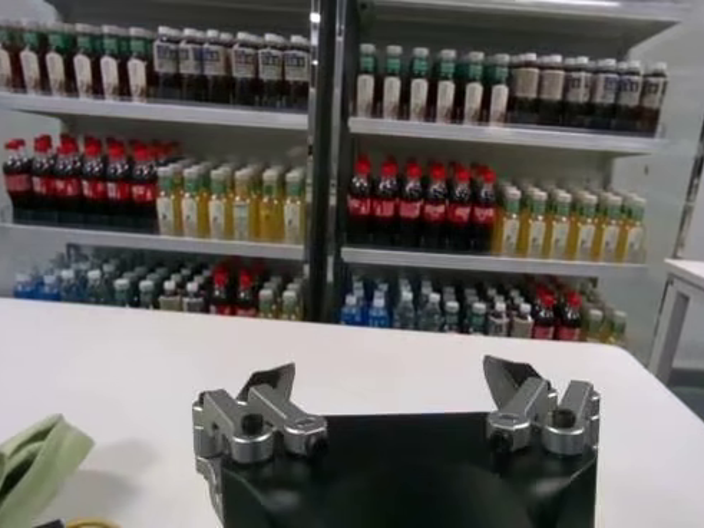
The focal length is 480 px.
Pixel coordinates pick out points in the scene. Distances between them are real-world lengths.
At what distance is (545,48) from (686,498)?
1.486 m

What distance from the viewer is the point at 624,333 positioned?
1.354 m

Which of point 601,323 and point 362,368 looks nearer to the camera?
point 362,368

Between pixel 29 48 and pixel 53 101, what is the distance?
6.53 inches

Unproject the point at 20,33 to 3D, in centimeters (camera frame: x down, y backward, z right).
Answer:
(-61.9, -133.6, -89.0)

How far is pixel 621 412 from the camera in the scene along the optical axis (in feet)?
1.563

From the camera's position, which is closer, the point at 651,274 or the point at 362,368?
the point at 362,368

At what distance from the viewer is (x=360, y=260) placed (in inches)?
53.06

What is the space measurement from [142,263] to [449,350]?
52.59 inches

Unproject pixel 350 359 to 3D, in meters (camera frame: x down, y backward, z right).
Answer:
(0.113, -0.565, -0.001)

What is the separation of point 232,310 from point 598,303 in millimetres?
1123

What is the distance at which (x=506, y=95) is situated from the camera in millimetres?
1279

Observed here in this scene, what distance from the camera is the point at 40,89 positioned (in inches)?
54.10

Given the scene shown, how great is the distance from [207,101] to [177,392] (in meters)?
1.082

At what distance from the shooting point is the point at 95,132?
5.481 feet

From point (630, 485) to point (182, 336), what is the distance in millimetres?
502

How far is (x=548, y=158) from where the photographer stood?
1.589 metres

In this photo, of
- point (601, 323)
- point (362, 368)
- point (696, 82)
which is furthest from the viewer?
point (601, 323)

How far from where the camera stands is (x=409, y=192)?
1340 millimetres

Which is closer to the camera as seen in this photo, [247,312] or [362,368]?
[362,368]

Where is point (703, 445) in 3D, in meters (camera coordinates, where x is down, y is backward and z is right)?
(0.173, -0.428, 0.335)

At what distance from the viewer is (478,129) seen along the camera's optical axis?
1.269 metres

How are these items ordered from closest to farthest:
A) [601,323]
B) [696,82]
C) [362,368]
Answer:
[362,368]
[696,82]
[601,323]
